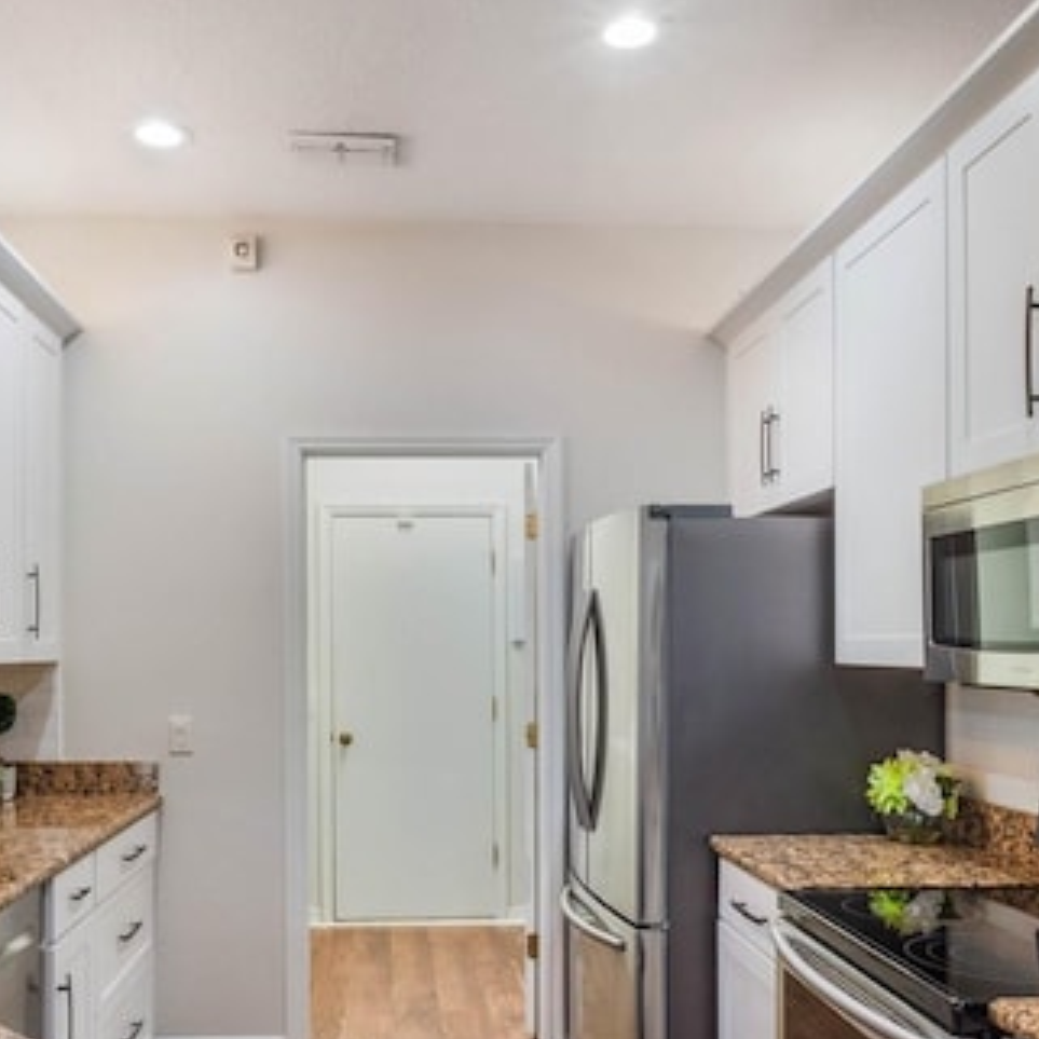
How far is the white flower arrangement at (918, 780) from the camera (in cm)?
243.4
